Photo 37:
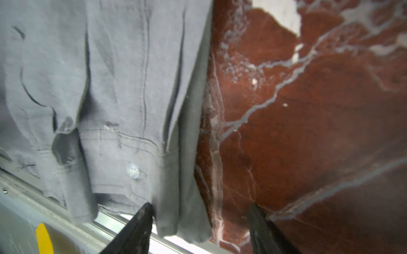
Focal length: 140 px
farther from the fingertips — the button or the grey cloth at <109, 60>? grey cloth
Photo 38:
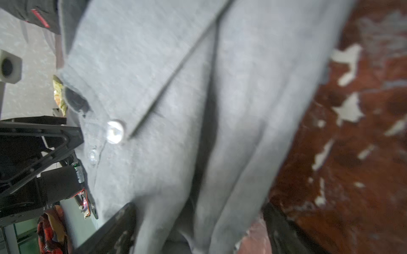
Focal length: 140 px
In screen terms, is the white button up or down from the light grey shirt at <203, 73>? down
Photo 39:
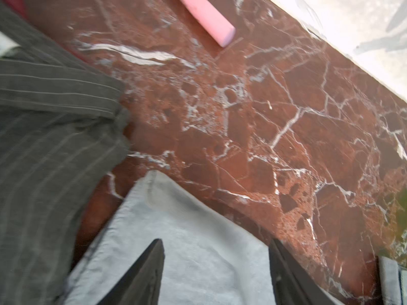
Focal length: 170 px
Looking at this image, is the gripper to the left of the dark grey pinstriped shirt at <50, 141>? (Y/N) N
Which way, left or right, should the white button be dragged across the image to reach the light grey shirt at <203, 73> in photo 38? right
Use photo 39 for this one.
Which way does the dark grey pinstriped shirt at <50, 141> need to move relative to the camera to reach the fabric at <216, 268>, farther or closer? farther
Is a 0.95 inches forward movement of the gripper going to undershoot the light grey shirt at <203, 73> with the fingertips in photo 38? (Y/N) N
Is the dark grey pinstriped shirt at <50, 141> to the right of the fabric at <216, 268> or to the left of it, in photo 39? left
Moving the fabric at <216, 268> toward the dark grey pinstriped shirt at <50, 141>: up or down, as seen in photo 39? up
